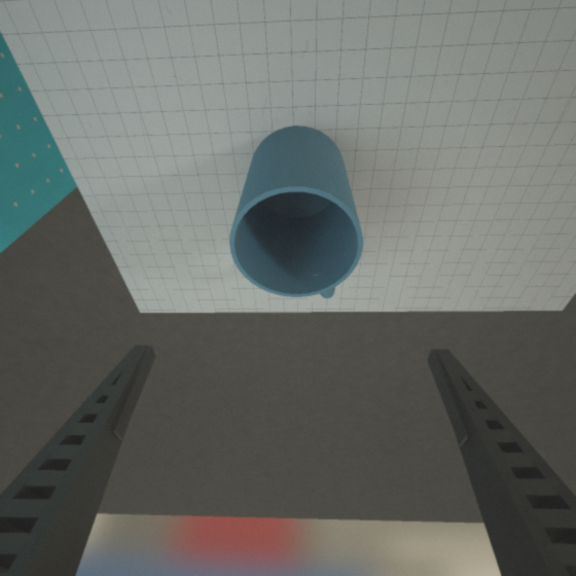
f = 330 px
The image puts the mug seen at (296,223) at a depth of 302 mm.
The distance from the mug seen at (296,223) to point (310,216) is 16 mm.
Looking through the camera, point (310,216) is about 307 mm away.
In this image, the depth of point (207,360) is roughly 1767 mm.
